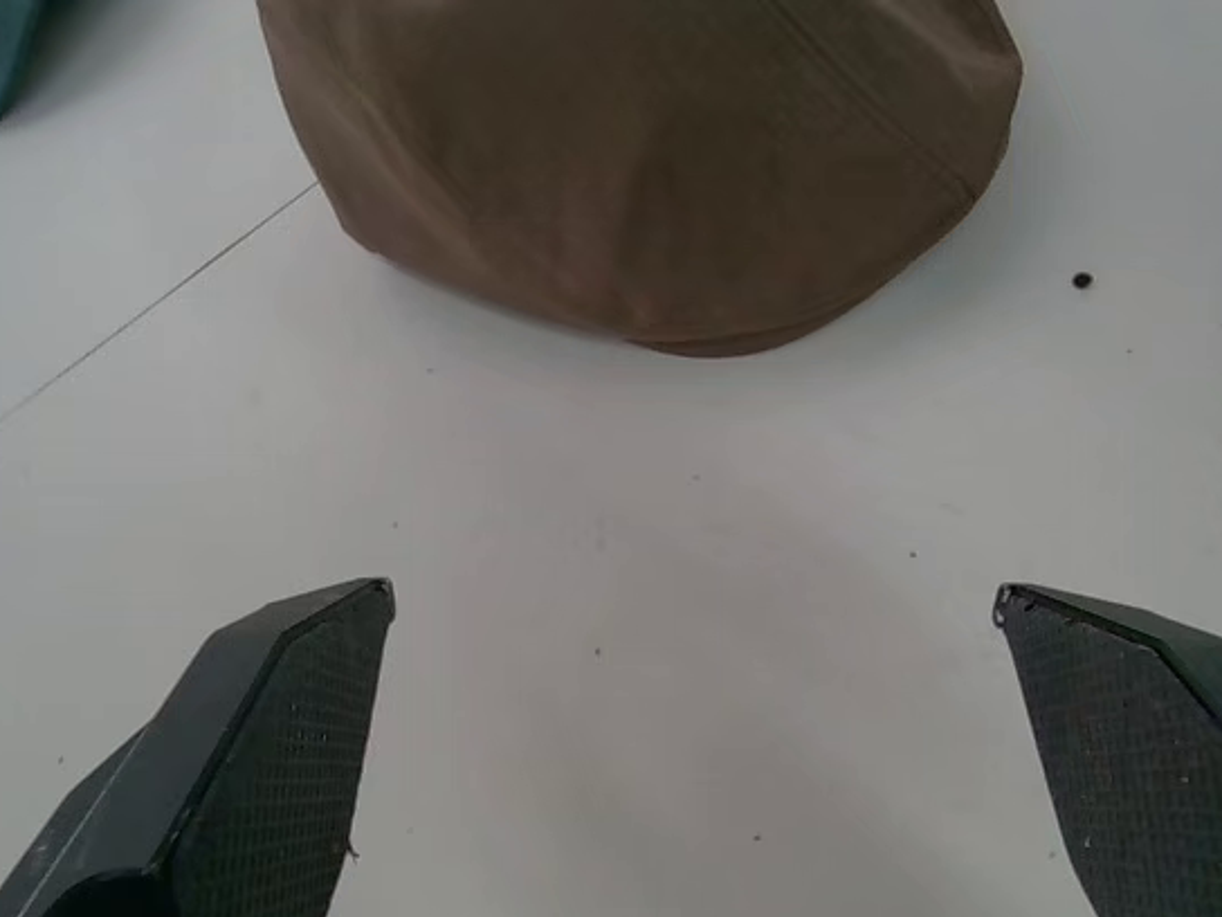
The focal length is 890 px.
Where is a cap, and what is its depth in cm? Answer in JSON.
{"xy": [659, 160], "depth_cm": 22.4}
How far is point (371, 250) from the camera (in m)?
0.302
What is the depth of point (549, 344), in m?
0.267
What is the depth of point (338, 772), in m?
0.085
